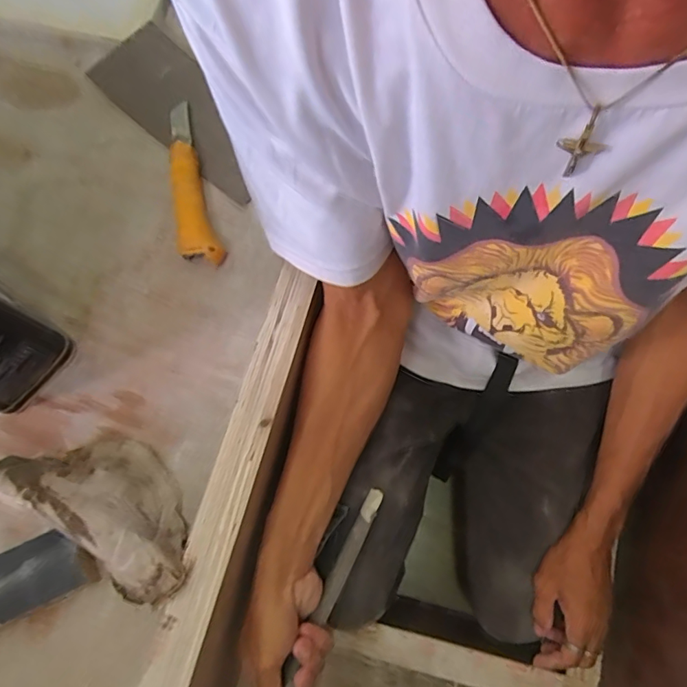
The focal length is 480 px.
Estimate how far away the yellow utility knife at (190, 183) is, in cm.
47.3
